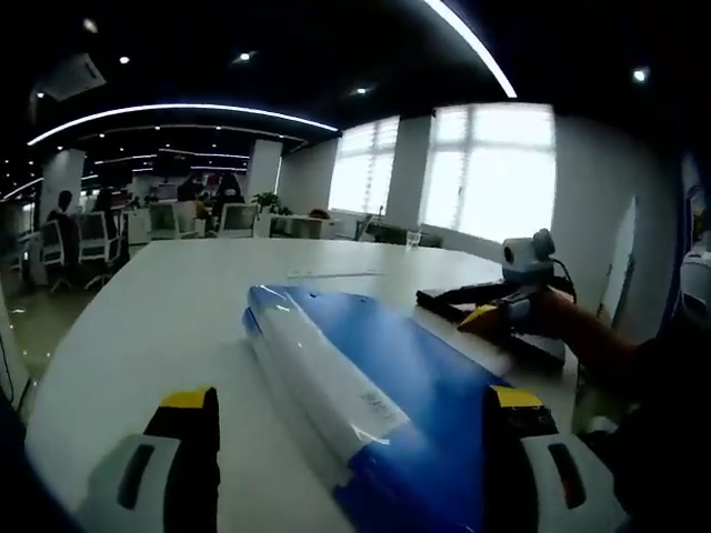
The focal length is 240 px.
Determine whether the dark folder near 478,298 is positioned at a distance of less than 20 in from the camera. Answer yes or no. Yes.
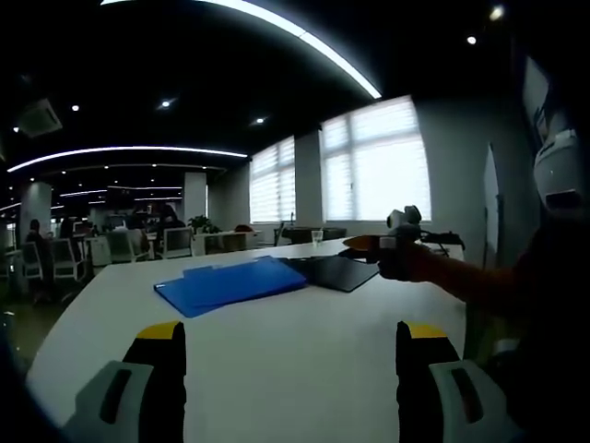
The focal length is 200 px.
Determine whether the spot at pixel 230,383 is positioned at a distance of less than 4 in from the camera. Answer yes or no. No.
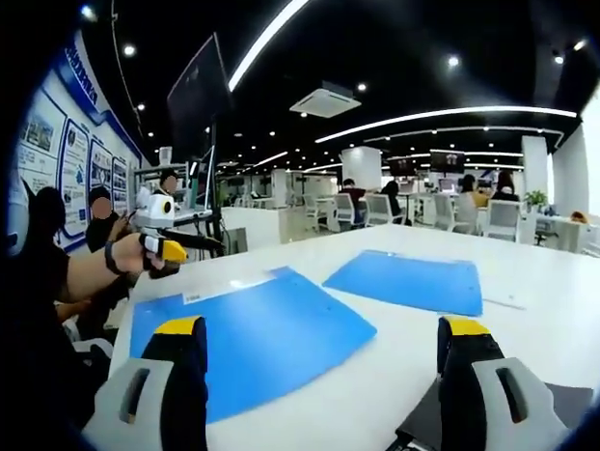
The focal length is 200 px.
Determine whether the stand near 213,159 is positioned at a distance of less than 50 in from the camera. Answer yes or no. Yes.
